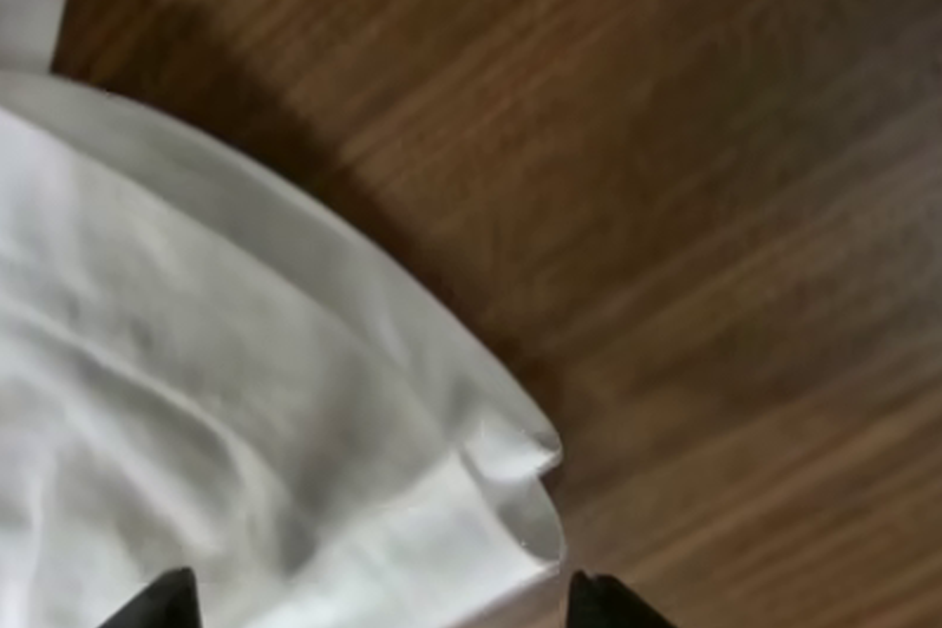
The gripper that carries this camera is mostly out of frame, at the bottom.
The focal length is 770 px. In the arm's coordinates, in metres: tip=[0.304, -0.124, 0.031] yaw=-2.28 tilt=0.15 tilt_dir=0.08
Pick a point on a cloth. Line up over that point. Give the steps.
Cloth: pixel (515, 492)
Spot straight below the gripper: (423, 475)
Error right in the image ≈ 0.015 m
Error up in the image ≈ -0.004 m
Image right, in the arm's axes = (cos(yaw), sin(yaw)) = (cos(-2.28), sin(-2.28)) = (-0.651, -0.759)
Image up, in the arm's axes = (-sin(yaw), cos(yaw)) = (0.759, -0.651)
Move = error right * image right + error up * image up = 0.015 * (-0.651, -0.759) + (-0.004) * (0.759, -0.651) = (-0.013, -0.009) m
Goal = tip + move = (0.304, -0.124) + (-0.013, -0.009) = (0.291, -0.133) m
Length of the move = sqrt((-0.013)^2 + (-0.009)^2) = 0.016 m
Lined up to begin with (within 0.02 m)? 0.016 < 0.02, so yes
